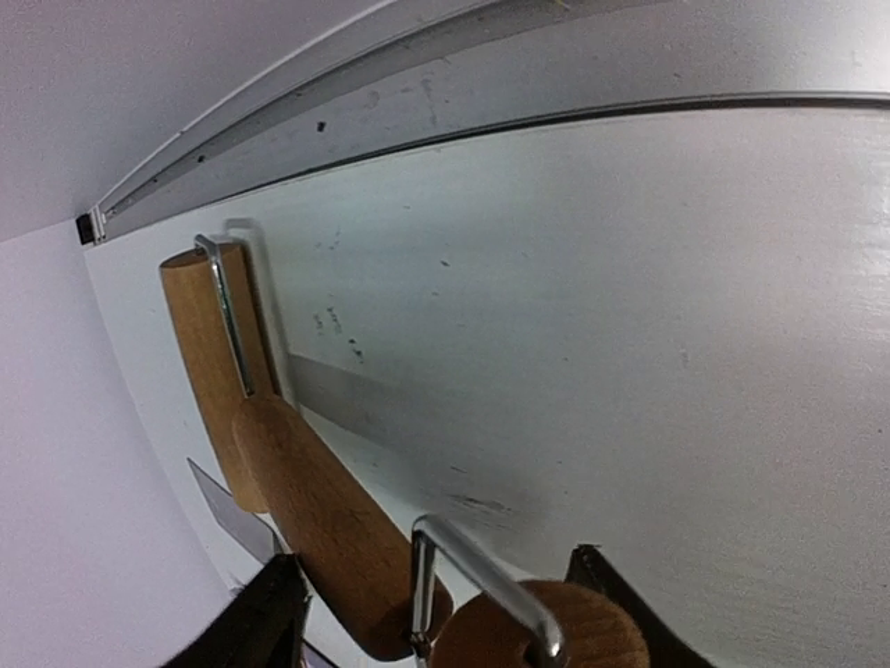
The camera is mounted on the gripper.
**Question:** Needed: the hand-frame displacement taking the fingertips to the wooden rolling pin at (351, 546).
**Answer:** left: 17 millimeters, then up: 7 millimeters, then forward: 3 millimeters

**Question:** Current distance from fingertips to the wooden roller at (480, 639)?
Options: 35 millimeters | 19 millimeters
**Answer:** 35 millimeters

